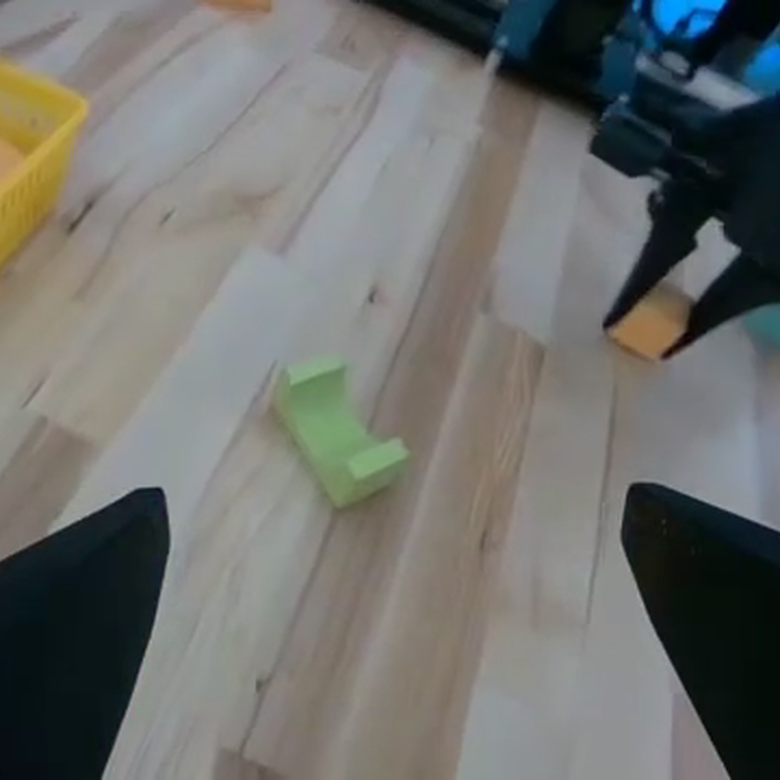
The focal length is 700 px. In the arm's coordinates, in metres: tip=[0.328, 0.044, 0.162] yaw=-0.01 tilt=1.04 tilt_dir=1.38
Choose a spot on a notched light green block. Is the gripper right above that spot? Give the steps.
Notched light green block: pixel (356, 462)
Where the gripper would land: (216, 749)
Error right in the image ~ 0.041 m
Error up in the image ~ 0.103 m
Image right, in the arm's axes = (cos(yaw), sin(yaw)) = (cos(-0.01), sin(-0.01)) = (1.000, -0.010)
Image up, in the arm's axes = (-sin(yaw), cos(yaw)) = (0.010, 1.000)
Move = error right * image right + error up * image up = 0.041 * (1.000, -0.010) + 0.103 * (0.010, 1.000) = (0.042, 0.103) m
New position = tip + move = (0.328, 0.044) + (0.042, 0.103) = (0.370, 0.147) m
Length of the move = sqrt(0.042**2 + 0.103**2) = 0.111 m
Lined up (within 0.02 m)? 0.111 >= 0.02, so no
